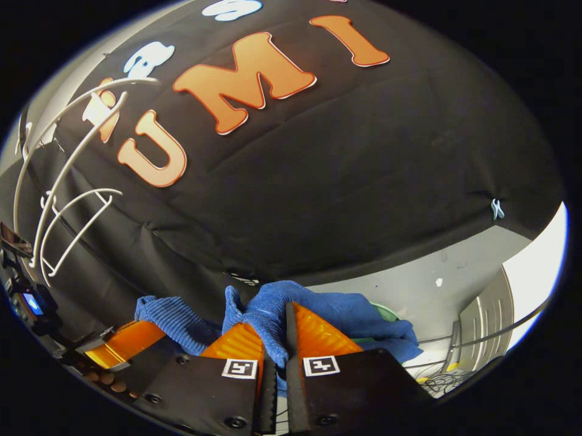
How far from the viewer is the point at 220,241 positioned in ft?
3.03

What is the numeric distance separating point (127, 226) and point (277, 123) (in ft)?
2.86

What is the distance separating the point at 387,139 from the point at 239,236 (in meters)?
0.80

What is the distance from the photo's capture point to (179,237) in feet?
2.74

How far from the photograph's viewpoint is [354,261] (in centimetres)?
108.0

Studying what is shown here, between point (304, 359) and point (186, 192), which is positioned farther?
point (186, 192)

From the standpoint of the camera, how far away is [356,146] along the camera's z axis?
60.6 cm

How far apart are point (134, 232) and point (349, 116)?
3.571 feet

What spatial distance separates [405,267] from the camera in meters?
1.04

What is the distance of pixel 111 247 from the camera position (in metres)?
0.66

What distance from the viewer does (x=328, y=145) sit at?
0.61m

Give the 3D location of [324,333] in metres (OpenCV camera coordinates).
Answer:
(0.019, 0.068, 0.084)

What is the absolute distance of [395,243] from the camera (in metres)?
0.94

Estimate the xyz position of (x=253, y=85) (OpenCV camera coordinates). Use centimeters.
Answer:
(-10.2, -46.2, 45.7)

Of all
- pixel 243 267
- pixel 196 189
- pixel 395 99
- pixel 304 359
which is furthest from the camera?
pixel 243 267

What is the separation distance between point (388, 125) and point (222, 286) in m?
1.17

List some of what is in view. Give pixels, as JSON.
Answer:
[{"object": "blue garment", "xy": [334, 311]}]

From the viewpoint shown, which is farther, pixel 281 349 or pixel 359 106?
pixel 359 106
